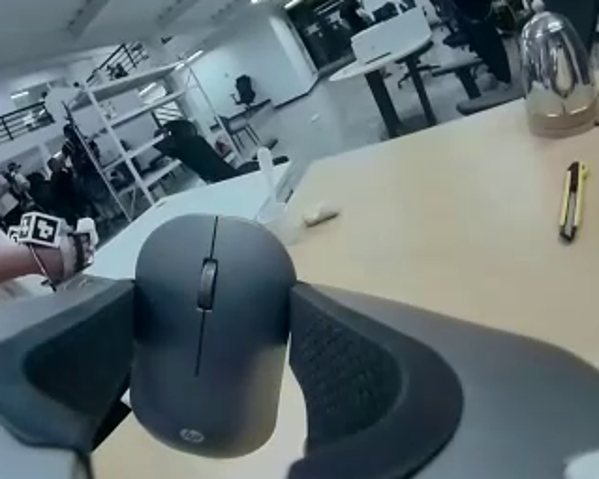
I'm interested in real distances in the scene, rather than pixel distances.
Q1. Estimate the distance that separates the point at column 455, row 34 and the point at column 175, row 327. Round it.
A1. approximately 3.8 meters

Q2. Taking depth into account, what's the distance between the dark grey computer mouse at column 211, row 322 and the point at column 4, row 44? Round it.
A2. approximately 3.7 meters

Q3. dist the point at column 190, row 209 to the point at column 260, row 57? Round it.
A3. approximately 4.6 meters

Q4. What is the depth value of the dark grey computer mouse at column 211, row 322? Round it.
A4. approximately 0.1 meters

